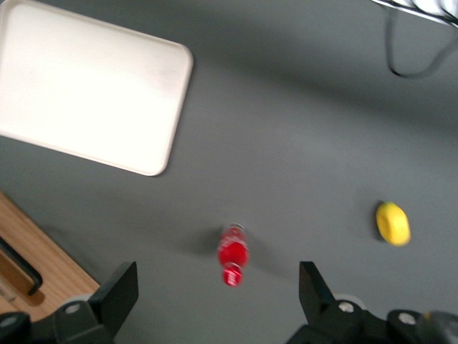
### Which side of the small red bottle at (232, 249) would I tap, right or left as seen in the image, to move it farther from the handle at (5, 247)?
left

### If the picture were mirrored vertically, on which side of the yellow fruit at (393, 226) would the handle at (5, 247) show up, right or left?
left

### Which direction, right or left, would the small red bottle at (232, 249) need to go to end up on the other side of the yellow fruit at (393, 226) as seen by the camera?
right

### After turning this image 90 degrees to the left, is the white tray at (93, 89) in the bottom or top half?
bottom

